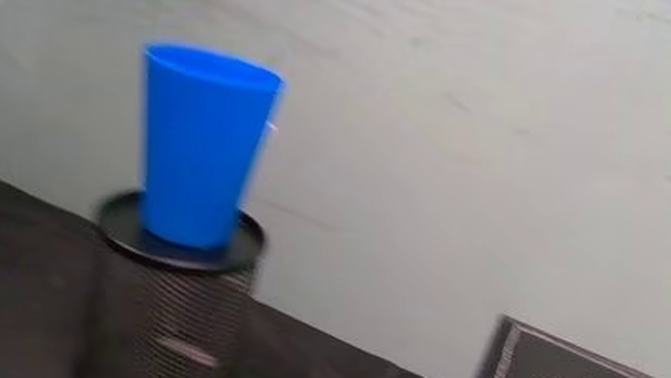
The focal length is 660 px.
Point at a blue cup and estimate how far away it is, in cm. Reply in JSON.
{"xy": [209, 100], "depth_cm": 27.0}
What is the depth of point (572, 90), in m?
0.625
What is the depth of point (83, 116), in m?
0.829
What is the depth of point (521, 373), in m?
0.288
